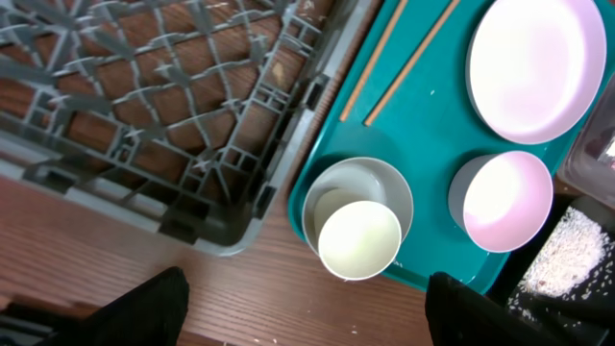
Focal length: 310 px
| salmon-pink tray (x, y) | Salmon-pink tray not found. |
| smaller dish pixel | x=505, y=200 |
